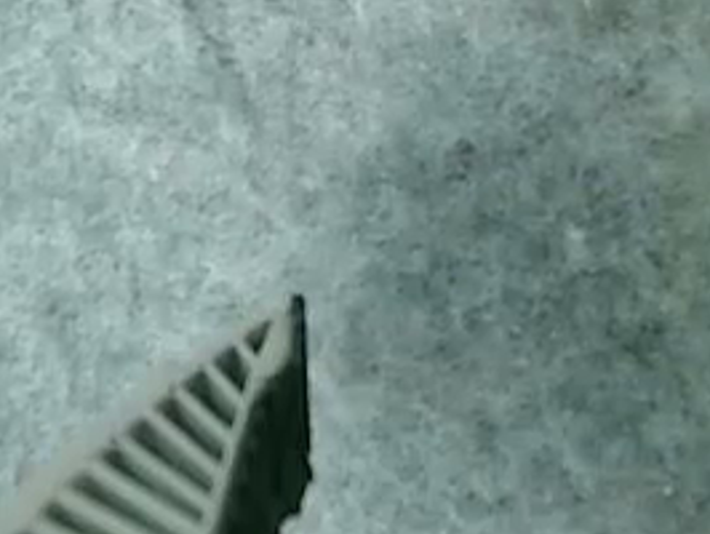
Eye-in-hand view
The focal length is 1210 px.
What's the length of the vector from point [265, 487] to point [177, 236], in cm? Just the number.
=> 6.0
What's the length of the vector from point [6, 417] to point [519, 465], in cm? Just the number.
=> 6.6
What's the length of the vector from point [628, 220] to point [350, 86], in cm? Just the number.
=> 4.0
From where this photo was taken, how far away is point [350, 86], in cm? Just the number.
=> 15.7
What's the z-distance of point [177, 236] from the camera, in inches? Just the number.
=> 6.3
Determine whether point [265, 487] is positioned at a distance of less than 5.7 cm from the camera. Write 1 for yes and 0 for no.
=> 0
